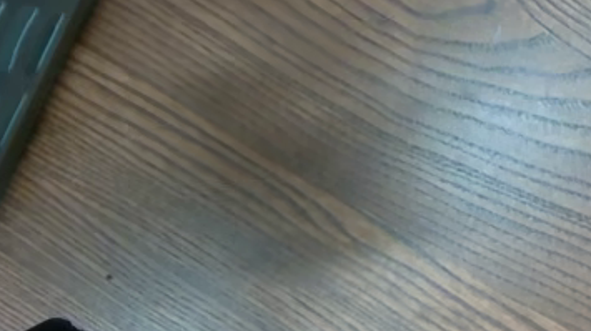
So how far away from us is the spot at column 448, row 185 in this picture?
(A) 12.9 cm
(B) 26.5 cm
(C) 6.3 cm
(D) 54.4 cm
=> (B)
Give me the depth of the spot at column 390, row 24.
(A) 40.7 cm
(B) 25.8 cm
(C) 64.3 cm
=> (B)
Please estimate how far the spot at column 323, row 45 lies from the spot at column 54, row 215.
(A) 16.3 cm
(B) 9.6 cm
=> (A)
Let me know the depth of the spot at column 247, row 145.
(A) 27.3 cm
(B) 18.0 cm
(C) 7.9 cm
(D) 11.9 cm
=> (A)
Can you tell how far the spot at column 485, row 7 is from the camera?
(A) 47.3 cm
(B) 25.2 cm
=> (B)
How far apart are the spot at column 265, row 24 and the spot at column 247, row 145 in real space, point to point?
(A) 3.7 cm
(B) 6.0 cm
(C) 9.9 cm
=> (B)
